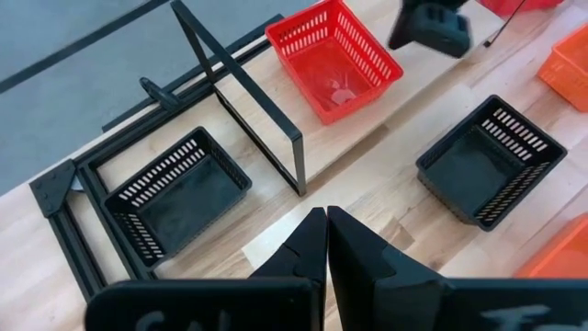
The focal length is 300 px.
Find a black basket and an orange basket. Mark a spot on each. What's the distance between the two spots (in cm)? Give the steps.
Black basket: at (484, 165), depth ≈ 41.8 cm
Orange basket: at (564, 69), depth ≈ 42.1 cm
Offset in the image plane ≈ 18.1 cm
Depth offset = 42.1 − 41.8 = 0.3 cm
Total distance = √(offset in the image plane² + depth offset²) = √(18.1² + 0.3²) = 18.1 cm
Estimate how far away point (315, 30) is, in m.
0.42
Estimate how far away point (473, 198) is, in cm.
40.2
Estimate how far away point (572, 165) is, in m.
0.41
